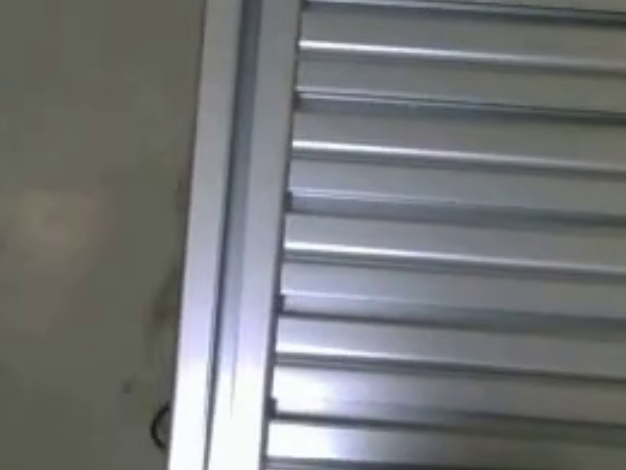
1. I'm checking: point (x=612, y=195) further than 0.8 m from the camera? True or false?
False.
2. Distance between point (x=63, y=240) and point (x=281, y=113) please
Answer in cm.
94 cm.
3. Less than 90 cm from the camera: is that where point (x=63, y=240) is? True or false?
False.
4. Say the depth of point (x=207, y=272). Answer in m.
0.37 m.
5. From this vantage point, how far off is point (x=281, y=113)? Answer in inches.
15 in.
